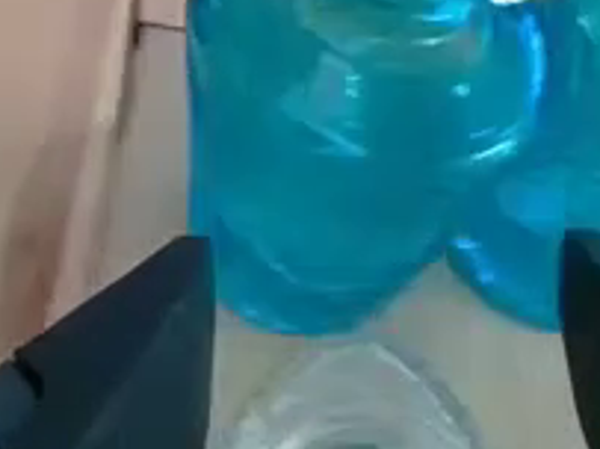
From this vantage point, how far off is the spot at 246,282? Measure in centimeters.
Its depth is about 21.1cm.
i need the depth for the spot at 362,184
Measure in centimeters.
Approximately 17.3cm.
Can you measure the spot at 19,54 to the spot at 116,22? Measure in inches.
That's roughly 1.4in.
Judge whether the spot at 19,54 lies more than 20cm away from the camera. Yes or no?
yes
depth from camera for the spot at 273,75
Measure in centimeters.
Close to 16.5cm.
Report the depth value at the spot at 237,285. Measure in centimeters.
It's roughly 21.4cm from the lens.
